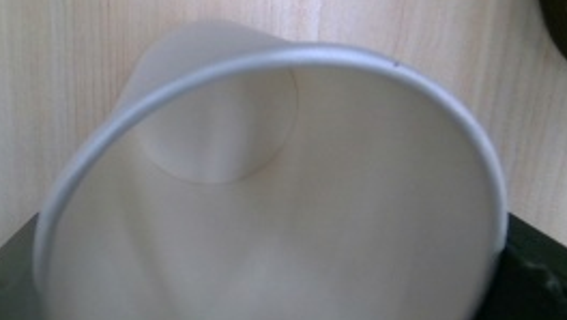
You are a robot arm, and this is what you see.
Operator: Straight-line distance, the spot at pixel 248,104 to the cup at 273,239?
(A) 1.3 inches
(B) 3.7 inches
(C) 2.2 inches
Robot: C
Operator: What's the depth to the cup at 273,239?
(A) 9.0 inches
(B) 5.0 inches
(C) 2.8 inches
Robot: B
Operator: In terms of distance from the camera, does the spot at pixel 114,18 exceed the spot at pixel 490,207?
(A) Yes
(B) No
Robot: A
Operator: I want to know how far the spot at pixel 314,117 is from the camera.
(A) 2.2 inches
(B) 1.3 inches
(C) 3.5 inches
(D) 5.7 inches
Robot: D
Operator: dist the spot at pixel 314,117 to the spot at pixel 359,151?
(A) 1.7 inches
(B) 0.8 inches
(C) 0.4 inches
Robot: A
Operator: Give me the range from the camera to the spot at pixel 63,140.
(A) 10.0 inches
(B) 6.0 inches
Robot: B
